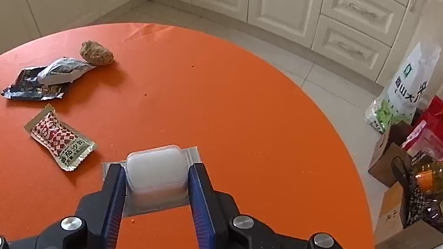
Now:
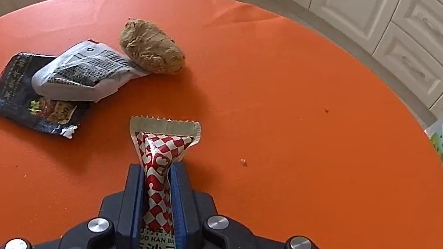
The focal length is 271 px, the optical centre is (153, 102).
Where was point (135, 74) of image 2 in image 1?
[89, 67]
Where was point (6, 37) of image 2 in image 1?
[11, 64]
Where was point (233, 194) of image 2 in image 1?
[139, 106]
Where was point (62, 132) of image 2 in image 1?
[56, 96]
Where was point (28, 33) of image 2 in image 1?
[25, 60]
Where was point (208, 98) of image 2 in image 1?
[126, 71]
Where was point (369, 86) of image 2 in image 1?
[225, 49]
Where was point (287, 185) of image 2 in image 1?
[167, 99]
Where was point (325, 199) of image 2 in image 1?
[189, 102]
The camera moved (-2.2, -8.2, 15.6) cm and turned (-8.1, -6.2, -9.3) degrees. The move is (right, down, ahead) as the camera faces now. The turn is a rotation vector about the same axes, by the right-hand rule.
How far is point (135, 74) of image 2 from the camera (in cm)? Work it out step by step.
In image 1: (89, 67)
Lens distortion: small
Without the rotation = (89, 67) rotated by (8.1, 6.2, 9.3) degrees = (127, 20)
Disparity in y = 20 - 74 = -54 px
Pixels from centre = 20 - 102 = -82 px
Depth = (focal length * move down - pixels from centre * move ahead) / disparity = (271 * (-8.2) - (-82) * 15.6) / (-54) = (-2222.2 - (-1279.2)) / (-54) = -943 / (-54) = 17.5 cm
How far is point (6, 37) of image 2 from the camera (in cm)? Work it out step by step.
In image 1: (11, 64)
Lens distortion: too large to triangulate
Depth ~ 22.7 cm
